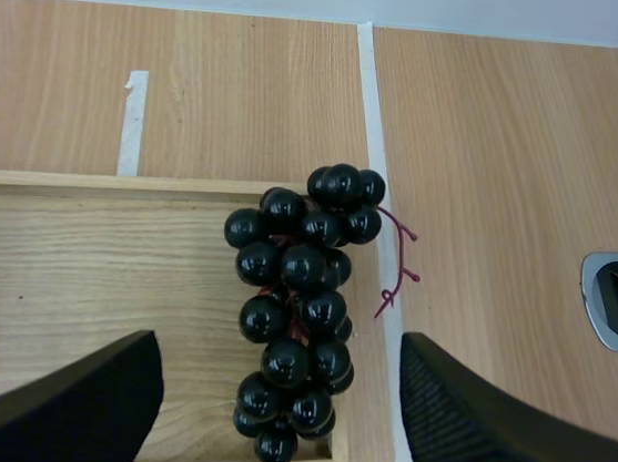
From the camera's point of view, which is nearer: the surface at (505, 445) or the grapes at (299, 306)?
surface at (505, 445)
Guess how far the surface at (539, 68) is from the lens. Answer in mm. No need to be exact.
348
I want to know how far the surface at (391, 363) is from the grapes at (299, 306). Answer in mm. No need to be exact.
94
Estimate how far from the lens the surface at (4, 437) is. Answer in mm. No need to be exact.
65
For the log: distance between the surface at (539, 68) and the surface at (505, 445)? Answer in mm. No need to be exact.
372
